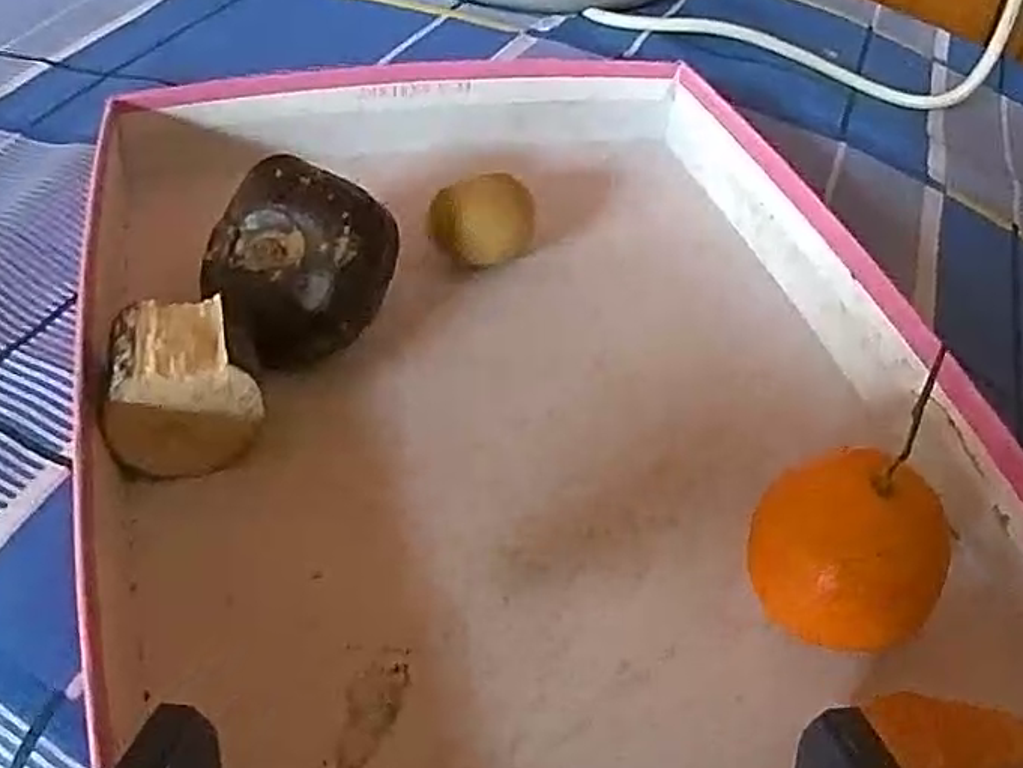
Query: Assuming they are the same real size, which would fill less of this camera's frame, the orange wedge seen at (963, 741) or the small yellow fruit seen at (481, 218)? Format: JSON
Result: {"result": "the small yellow fruit"}
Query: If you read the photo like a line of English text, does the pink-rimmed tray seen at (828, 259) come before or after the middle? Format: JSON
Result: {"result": "after"}
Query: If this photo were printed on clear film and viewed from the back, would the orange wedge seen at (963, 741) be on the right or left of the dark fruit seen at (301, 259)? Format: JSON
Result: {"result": "left"}
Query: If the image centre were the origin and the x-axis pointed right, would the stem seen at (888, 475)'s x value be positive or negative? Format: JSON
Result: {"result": "positive"}
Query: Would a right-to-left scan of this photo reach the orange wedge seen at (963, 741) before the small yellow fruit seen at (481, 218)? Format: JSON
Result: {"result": "yes"}
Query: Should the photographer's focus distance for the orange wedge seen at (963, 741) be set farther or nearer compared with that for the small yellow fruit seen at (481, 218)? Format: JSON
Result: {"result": "nearer"}
